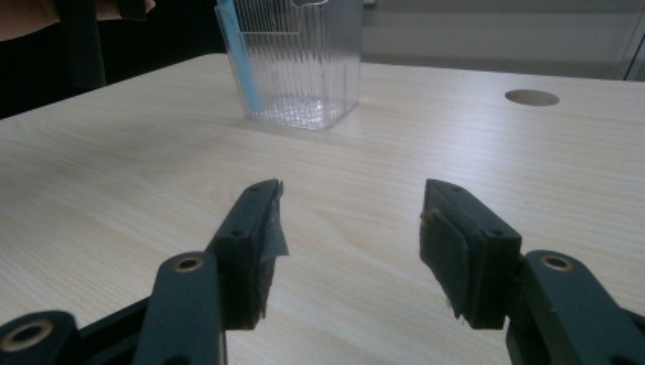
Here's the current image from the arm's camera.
Q: If I'm looking through this camera, how far away is the spot at (236,41) (inches)? Leave out the unit.
A: 11.5
Q: What's the depth to the spot at (616,31) (inches)? Leave out the unit.
A: 43.9
Q: I need to know: is the spot at (32,236) nearer the camera than the spot at (362,133) is? True or false?
A: true
Q: The spot at (221,166) is how far from the spot at (338,312) (inches)? Leave out the unit.
A: 6.4
Q: Please report the distance between the lens and the spot at (612,90). Report lengths in inches. Leave out the unit.
A: 12.4
Q: Looking at this photo, what's the depth of the spot at (221,166) (inches)? Leave out the unit.
A: 10.4
